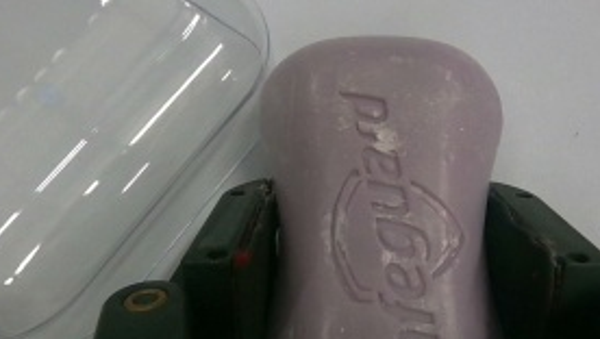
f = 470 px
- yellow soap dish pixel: not visible
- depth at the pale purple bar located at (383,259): 3 in
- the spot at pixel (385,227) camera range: 3 in
